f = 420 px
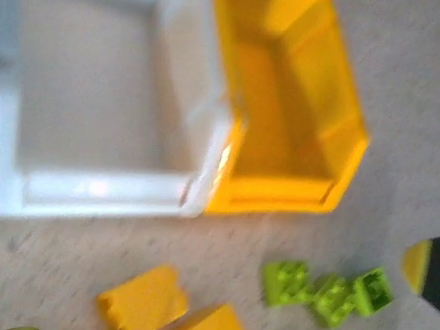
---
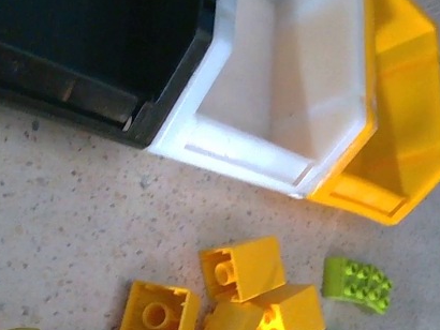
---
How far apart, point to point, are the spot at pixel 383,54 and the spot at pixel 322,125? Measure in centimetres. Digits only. 17.0
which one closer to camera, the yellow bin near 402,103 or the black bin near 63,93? black bin
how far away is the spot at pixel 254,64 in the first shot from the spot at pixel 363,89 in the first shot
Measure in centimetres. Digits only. 15.3
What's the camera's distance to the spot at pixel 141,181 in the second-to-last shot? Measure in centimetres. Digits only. 24.4
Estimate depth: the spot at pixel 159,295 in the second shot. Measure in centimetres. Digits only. 22.1
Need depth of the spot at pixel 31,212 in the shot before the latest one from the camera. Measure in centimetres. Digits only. 22.1
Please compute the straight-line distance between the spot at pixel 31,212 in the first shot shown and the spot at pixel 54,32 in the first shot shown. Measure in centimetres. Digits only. 13.8
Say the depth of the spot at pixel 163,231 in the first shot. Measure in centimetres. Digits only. 28.6
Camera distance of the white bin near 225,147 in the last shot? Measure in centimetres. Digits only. 23.8
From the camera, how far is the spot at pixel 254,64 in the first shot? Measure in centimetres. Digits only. 38.3
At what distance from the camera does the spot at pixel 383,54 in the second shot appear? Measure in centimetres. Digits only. 40.1
